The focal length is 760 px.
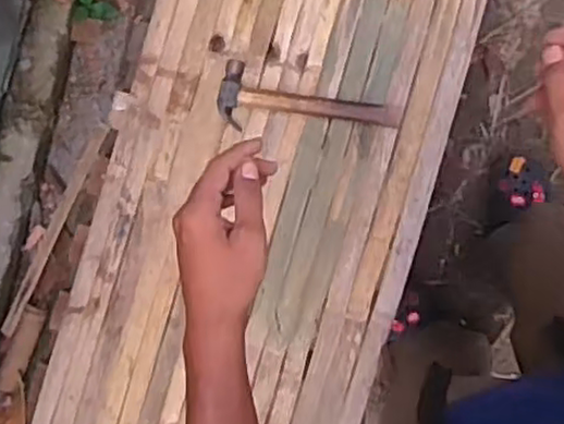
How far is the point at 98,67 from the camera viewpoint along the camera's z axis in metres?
1.52

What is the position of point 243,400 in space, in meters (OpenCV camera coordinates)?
(-0.028, 0.133, 0.543)

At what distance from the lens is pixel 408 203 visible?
3.326 ft

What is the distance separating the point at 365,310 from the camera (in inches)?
40.42

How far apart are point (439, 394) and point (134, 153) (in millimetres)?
558

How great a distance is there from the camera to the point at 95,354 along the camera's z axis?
1084 millimetres

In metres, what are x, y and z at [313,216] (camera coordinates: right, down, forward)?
(0.042, 0.005, 1.034)

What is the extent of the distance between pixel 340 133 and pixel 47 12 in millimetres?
750

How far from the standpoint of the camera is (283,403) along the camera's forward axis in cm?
104.7

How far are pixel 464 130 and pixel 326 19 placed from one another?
50.4 cm

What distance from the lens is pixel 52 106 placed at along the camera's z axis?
1508 millimetres

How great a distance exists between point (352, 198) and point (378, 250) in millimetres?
77

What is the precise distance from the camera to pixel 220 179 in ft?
1.86

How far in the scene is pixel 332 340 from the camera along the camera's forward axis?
1039mm

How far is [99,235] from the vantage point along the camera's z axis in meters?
1.07

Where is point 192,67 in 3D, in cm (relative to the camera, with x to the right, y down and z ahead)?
(-12.6, -20.3, 104.9)

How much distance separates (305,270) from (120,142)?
317mm

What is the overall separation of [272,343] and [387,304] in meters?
0.17
